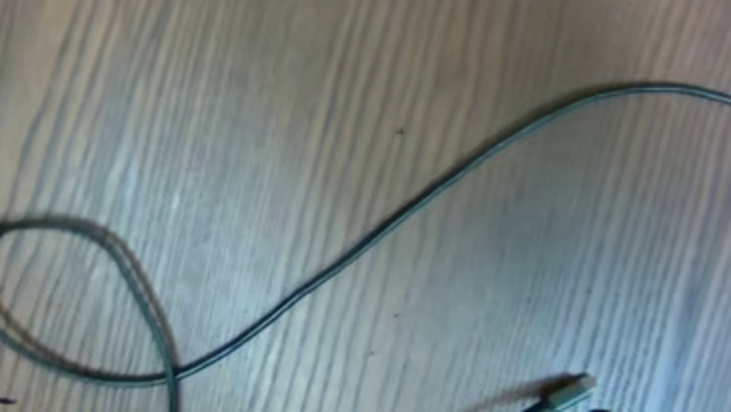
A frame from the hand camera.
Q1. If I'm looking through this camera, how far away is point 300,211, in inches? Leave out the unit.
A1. 13.4

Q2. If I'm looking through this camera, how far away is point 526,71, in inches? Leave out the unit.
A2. 13.5

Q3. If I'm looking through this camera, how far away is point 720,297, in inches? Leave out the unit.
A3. 14.2

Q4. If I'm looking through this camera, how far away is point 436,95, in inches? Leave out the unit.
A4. 13.4

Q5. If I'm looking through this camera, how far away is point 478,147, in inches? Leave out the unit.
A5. 13.6

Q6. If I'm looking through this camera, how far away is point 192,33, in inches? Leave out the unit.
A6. 12.9

